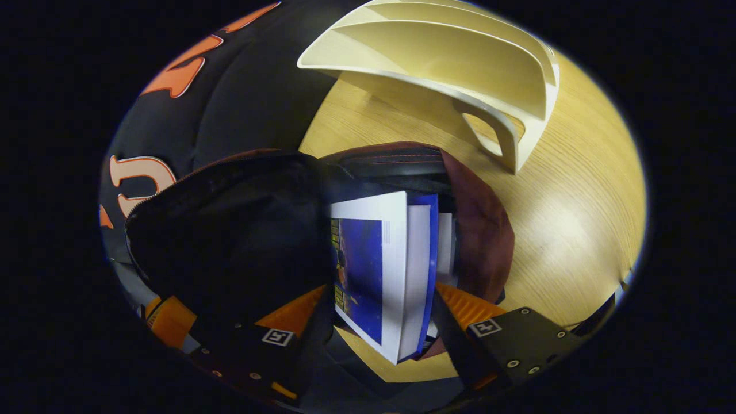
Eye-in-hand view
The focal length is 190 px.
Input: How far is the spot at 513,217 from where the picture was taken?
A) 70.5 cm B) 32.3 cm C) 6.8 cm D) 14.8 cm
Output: D
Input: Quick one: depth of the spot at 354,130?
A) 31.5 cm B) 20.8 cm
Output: A
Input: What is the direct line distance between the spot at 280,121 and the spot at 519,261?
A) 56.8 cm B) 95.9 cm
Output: A
